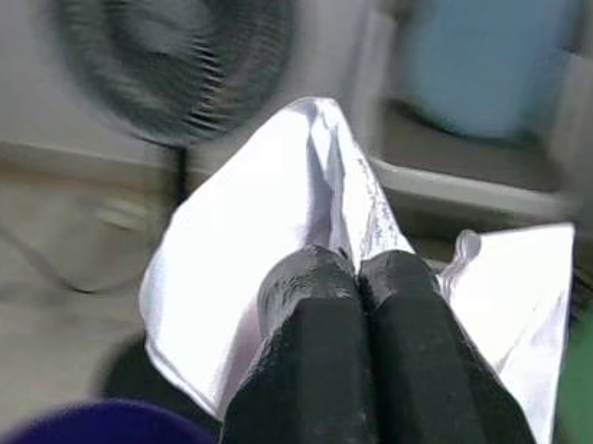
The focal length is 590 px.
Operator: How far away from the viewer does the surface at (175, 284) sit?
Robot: Depth: 0.117 m.
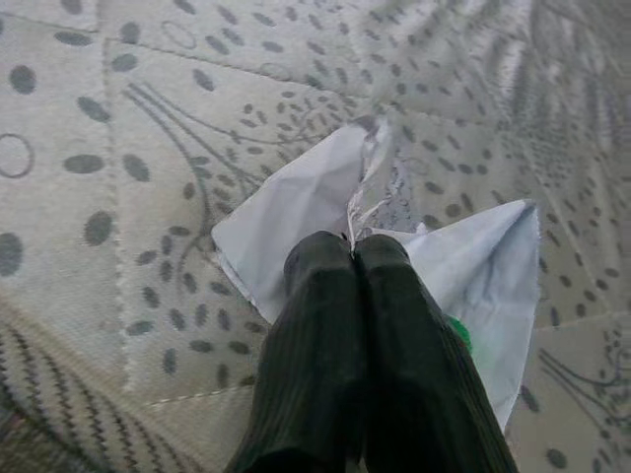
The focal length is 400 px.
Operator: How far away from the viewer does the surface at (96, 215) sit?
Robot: Depth: 0.089 m.
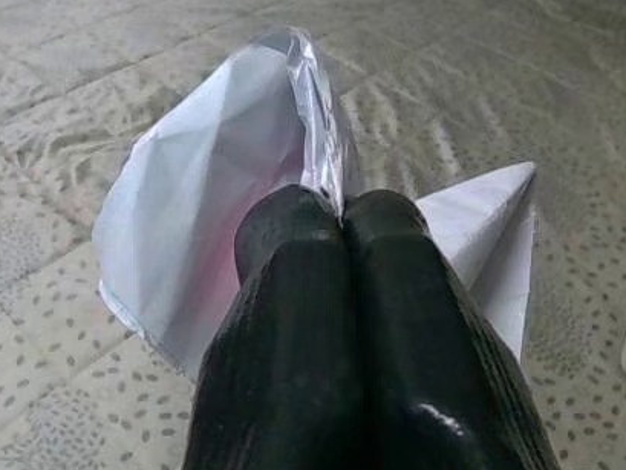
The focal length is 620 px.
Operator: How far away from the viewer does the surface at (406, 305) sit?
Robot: Depth: 0.070 m.
